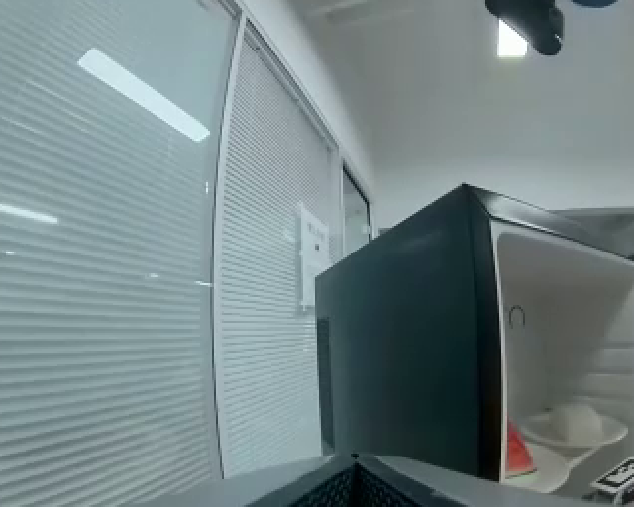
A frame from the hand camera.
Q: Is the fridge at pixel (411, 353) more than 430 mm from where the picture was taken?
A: no
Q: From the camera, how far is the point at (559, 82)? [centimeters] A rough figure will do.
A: about 229 cm
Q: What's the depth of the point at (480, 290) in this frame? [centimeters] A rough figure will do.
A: about 17 cm
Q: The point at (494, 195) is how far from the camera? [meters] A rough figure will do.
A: about 0.19 m
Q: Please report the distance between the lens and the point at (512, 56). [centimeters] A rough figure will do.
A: about 168 cm
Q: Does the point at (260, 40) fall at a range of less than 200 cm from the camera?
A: yes
